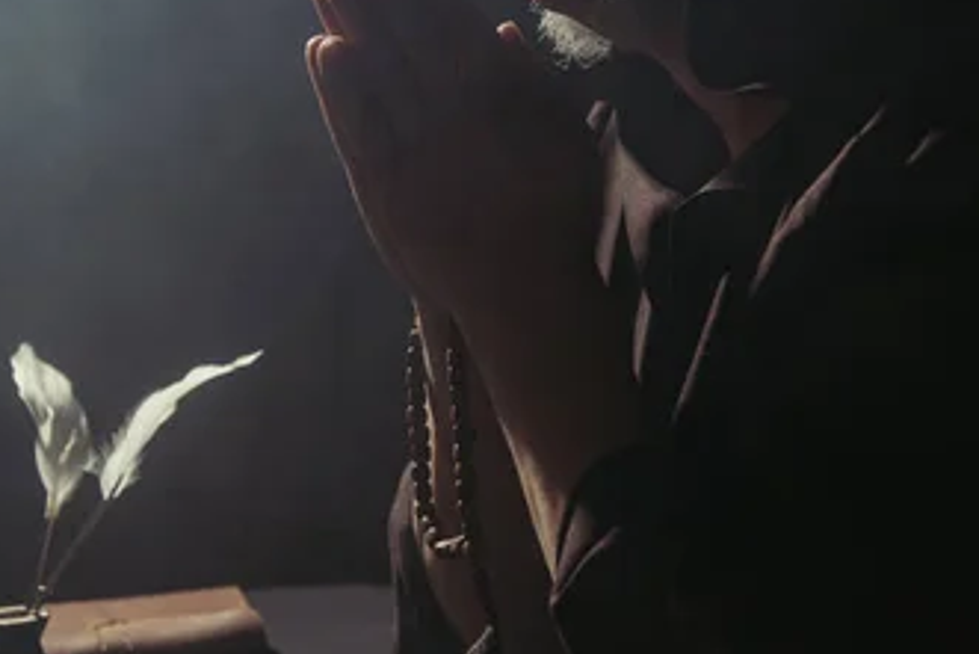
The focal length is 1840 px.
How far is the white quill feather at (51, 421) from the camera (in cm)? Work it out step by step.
Edge pixels: (20, 344), (59, 516)
Physical span ≈ 11.9 cm
Span in the image = √((59 - 20)² + (516 - 344)²) = 176 px
Distance from the camera = focal length × physical span / span in the image = 1840 × 11.9 / 176 = 124.4 cm
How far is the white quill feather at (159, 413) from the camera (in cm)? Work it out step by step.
Edge pixels: (104, 501), (256, 350)
Physical span ≈ 14.5 cm
Span in the image = √((256 - 104)² + (501 - 350)²) = 214 px
Distance from the camera = focal length × physical span / span in the image = 1840 × 14.5 / 214 = 124.7 cm
